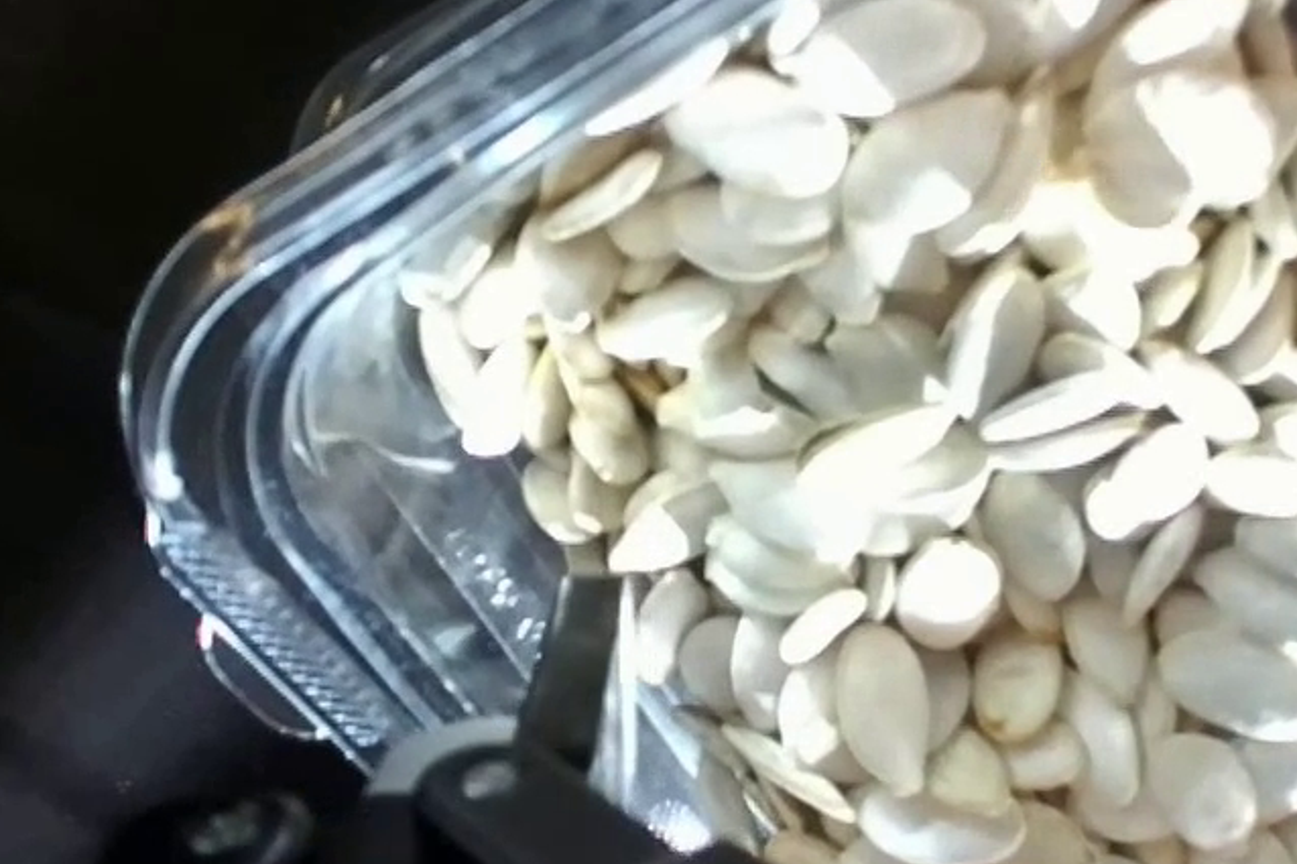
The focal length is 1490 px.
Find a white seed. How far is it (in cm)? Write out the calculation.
Pixel: (1196, 771)
Edges: (1168, 737), (1240, 843)
Size in pixels = sqrt((1240 - 1168)^2 + (843 - 737)^2) = 128 px
Physical size: about 1.6 cm
Depth = focal length * physical size / size in pixels = 1490 * 1.6 / 128 = 18.6 cm
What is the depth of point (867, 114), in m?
0.153
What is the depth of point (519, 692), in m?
0.180
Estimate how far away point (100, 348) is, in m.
0.209
